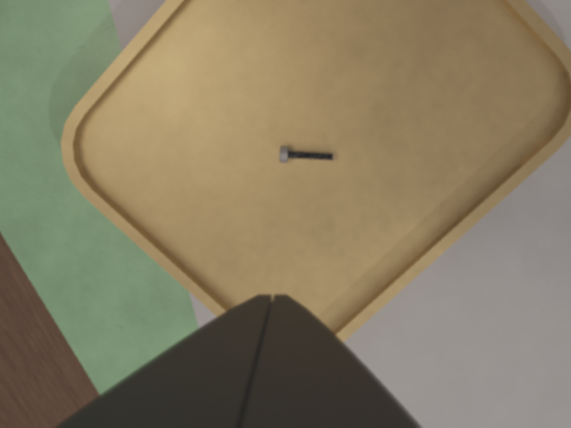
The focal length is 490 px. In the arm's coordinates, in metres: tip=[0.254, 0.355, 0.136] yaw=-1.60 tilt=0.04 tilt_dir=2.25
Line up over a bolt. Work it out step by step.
Bolt: pixel (296, 154)
Where the gripper would land: (304, 173)
Offset right in the image ≈ -0.004 m
Offset up in the image ≈ 0.014 m
Image right, in the arm's axes = (cos(yaw), sin(yaw)) = (cos(-1.60), sin(-1.60)) = (-0.029, -1.000)
Image up, in the arm's axes = (-sin(yaw), cos(yaw)) = (1.000, -0.029)
Move = offset right · image right + offset up · image up = -0.004 · (-0.029, -1.000) + 0.014 · (1.000, -0.029) = (0.014, 0.004) m
New position = tip + move = (0.254, 0.355) + (0.014, 0.004) = (0.268, 0.359) m
Distance to move = √(0.014² + 0.004²) = 0.015 m
Already lined up (within 0.02 m)? 0.015 < 0.02, so yes
